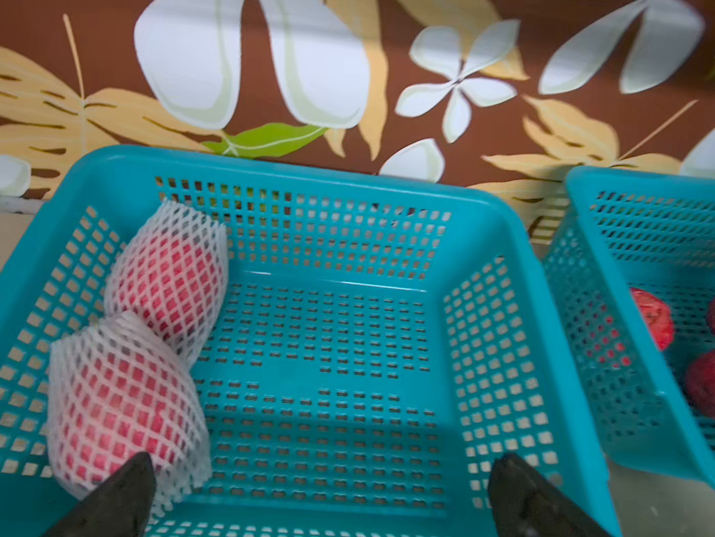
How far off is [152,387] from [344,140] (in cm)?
25.2

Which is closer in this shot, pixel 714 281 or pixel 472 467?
pixel 472 467

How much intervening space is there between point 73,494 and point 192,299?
0.419ft

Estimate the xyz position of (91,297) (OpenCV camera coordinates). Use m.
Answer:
(-0.202, 0.021, 0.243)

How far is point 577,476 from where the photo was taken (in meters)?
0.20

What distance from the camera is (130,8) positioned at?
0.23 metres

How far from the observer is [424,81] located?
293 millimetres

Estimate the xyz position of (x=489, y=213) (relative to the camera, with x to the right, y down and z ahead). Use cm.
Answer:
(10.7, -4.2, 29.8)

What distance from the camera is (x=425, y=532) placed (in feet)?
0.81

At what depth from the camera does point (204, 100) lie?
0.29 metres

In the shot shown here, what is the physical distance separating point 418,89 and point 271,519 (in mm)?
328

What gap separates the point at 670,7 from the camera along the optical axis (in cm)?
26.5

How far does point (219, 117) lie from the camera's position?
0.993 feet

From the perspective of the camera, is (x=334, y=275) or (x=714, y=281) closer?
(x=334, y=275)

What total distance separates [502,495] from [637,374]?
0.770ft

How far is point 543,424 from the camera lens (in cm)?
22.5

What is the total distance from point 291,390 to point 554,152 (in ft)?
1.07

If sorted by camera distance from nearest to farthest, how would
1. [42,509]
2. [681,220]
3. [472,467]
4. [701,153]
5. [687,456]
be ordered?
[42,509] → [687,456] → [472,467] → [701,153] → [681,220]

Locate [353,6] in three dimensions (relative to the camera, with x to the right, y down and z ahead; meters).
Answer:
(-0.004, -0.171, 0.246)

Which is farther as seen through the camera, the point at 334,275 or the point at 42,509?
the point at 334,275

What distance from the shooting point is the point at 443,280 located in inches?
13.44

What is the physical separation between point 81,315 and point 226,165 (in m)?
0.15

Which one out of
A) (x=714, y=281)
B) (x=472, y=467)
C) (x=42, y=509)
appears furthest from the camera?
(x=714, y=281)
